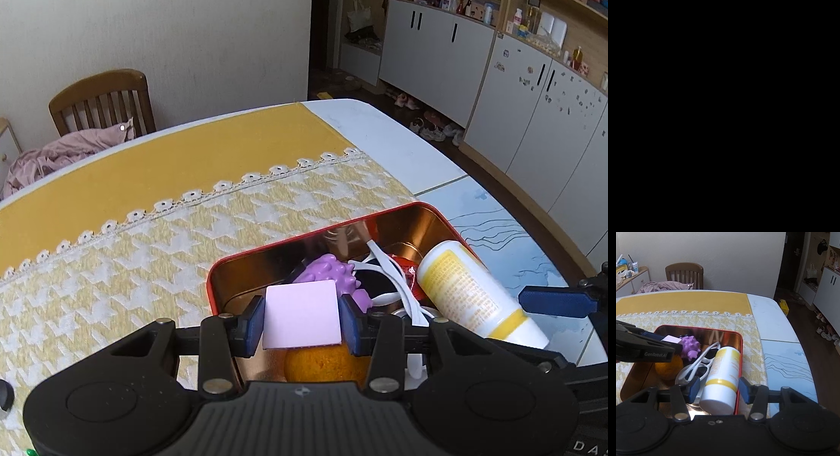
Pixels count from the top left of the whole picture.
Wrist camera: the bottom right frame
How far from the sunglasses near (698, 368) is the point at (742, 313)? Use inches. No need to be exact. roughly 10 inches
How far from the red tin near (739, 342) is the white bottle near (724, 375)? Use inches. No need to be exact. roughly 4 inches
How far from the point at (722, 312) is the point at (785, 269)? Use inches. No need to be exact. roughly 106 inches
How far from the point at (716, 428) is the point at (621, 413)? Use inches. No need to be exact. roughly 2 inches
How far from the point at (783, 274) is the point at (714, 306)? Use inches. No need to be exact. roughly 105 inches
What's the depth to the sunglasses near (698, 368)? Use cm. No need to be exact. roughly 20 centimeters
